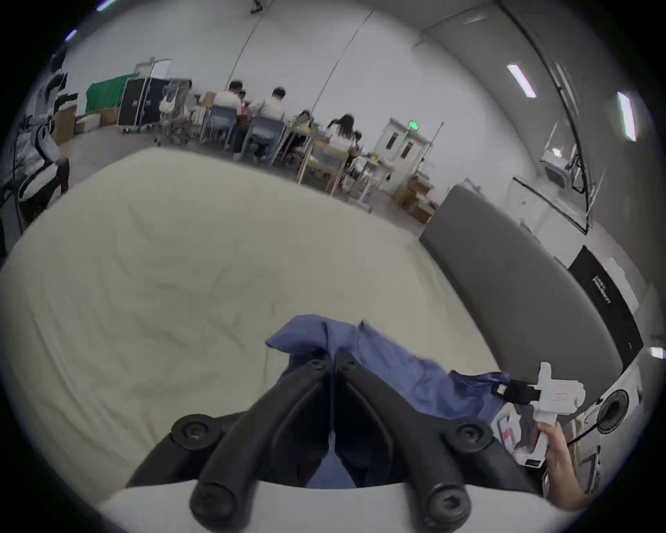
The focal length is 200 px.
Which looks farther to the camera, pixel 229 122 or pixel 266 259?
pixel 229 122

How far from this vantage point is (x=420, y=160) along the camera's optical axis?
17.814ft

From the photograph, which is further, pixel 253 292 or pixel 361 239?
pixel 361 239

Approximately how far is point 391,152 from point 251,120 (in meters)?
4.610

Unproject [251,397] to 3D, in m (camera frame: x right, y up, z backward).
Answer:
(-0.137, -0.218, -0.267)

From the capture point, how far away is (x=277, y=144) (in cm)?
253.4

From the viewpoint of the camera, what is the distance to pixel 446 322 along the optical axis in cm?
70.9

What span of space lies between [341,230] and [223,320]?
0.670m

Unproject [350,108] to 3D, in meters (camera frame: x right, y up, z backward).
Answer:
(0.482, 4.345, -4.255)

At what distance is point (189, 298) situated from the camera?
33.9cm

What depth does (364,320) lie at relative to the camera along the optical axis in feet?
1.725

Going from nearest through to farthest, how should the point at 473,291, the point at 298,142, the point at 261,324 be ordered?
the point at 261,324 < the point at 473,291 < the point at 298,142

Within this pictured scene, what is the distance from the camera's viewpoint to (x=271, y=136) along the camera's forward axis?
2.309m

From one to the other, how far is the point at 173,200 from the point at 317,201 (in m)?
0.746

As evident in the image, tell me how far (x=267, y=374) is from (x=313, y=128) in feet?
13.468

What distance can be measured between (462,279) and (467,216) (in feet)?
1.275

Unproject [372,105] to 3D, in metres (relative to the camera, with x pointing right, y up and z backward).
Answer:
(1.088, 4.513, -4.210)

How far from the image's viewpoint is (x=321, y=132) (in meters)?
2.821

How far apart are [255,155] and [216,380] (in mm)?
3373

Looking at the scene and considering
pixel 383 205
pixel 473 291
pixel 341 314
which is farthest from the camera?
pixel 383 205

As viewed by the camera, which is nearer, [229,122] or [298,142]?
[229,122]

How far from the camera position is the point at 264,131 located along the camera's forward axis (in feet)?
7.226

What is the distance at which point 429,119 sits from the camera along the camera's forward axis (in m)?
4.470
